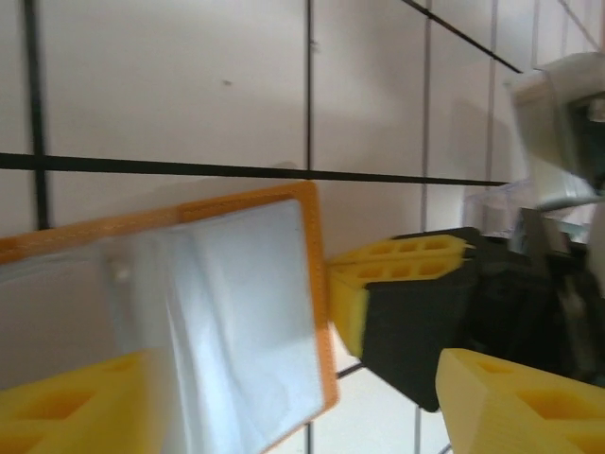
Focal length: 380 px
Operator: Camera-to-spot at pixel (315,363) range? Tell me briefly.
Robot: 0.164 m or so.
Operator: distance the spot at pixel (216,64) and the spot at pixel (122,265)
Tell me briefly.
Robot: ~0.076 m
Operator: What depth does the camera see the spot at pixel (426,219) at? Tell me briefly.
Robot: It's roughly 0.238 m from the lens.
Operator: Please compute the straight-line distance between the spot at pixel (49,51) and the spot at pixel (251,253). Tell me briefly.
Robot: 0.085 m or so.
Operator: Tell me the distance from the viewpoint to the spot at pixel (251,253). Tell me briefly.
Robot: Around 0.139 m.
